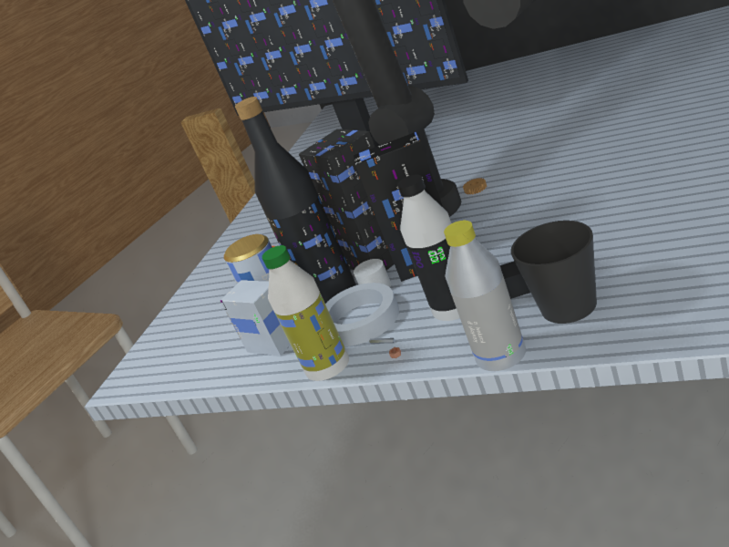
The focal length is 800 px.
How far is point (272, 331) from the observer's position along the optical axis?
3.421 feet

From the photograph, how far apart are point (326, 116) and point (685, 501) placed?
1.118m

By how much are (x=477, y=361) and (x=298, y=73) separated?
80.3cm

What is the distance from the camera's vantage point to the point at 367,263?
111.3 cm

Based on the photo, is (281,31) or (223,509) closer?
(281,31)

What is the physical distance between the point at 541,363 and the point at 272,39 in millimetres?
885

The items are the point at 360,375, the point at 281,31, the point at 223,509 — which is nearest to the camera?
the point at 360,375

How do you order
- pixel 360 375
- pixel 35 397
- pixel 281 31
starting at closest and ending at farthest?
pixel 360 375
pixel 281 31
pixel 35 397

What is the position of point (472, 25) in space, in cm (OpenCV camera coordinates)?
(23.2, -53.5, 172.2)

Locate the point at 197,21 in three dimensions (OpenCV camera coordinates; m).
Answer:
(-0.323, -0.487, 1.545)

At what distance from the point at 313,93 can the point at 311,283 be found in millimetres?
668

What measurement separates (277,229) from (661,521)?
964mm

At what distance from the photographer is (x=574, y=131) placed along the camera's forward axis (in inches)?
52.01

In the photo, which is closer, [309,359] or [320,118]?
[309,359]

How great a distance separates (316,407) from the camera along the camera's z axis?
218.2cm

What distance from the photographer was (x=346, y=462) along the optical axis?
195.4 centimetres

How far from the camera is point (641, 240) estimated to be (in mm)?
990

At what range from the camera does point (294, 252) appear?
1.074m

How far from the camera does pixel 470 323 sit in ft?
2.790

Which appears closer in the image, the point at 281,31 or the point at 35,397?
the point at 281,31

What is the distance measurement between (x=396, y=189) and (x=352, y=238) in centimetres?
12.3

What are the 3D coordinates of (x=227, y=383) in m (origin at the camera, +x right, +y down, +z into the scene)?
(-0.179, 0.144, 1.046)

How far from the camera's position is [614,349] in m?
0.838
